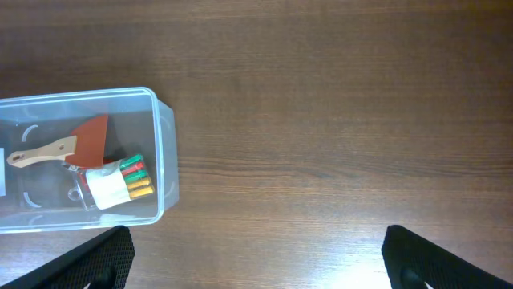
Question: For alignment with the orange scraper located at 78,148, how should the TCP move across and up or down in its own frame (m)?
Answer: Left: 0.291 m; down: 0.113 m.

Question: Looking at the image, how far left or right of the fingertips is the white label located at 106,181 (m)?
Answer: Left: 0.231 m.

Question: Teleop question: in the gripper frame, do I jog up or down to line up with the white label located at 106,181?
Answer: Down.

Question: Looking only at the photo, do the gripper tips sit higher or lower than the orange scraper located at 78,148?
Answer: Lower.

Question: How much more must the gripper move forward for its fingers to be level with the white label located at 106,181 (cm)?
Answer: About 26.6 cm.

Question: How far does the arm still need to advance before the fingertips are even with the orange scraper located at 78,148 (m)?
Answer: About 0.310 m.

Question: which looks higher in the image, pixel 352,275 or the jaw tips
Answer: The jaw tips.

